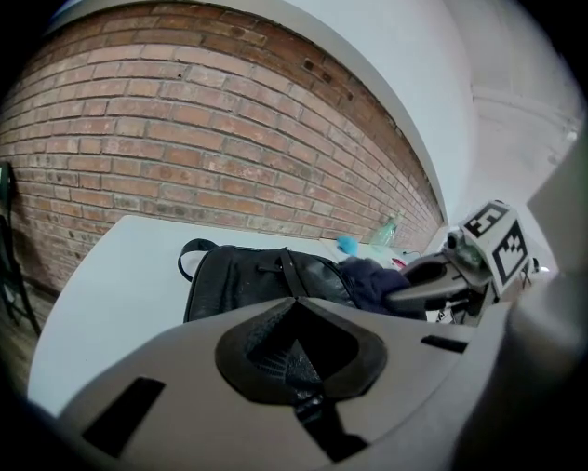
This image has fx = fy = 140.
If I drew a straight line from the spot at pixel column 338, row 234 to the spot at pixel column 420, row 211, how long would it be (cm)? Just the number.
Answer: 111.4
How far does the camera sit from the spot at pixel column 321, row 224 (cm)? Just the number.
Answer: 66.0
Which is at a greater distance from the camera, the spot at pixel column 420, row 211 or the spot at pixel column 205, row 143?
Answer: spot at pixel column 420, row 211
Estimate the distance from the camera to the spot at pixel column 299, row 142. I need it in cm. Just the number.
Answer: 42.1
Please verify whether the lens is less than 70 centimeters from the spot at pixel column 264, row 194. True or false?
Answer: true
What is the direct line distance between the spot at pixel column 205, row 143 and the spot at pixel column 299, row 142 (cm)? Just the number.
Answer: 29.7
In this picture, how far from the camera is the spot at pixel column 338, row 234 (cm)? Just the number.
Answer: 74.6
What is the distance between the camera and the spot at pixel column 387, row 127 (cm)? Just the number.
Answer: 50.1
